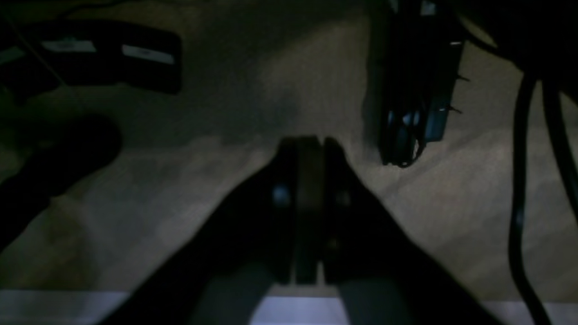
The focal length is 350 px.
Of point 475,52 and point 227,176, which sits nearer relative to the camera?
point 475,52

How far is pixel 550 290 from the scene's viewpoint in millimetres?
907

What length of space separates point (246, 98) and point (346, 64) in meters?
0.189

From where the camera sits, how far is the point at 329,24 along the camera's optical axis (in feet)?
1.868

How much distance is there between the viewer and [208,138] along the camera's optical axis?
705 millimetres

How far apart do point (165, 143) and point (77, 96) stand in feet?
0.586

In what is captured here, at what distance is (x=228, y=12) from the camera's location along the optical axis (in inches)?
22.67

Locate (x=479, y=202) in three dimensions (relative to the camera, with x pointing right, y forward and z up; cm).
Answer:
(41.0, 73.2, -8.6)

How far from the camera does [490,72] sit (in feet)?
1.906

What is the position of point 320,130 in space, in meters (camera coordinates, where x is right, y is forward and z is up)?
(0.061, 0.672, 0.061)

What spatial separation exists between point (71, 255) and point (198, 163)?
0.514 meters

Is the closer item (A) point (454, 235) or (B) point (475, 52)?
(B) point (475, 52)

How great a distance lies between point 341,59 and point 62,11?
46.9 centimetres

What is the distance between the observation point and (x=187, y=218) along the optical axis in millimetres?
833

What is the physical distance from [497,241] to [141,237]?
86.2cm

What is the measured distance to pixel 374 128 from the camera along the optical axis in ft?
2.162

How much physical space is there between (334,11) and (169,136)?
15.42 inches

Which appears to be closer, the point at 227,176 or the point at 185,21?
the point at 185,21

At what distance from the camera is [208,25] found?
0.588m

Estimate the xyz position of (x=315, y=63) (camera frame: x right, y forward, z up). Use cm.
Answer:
(4.6, 60.4, 16.8)

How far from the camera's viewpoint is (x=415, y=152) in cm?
64.2
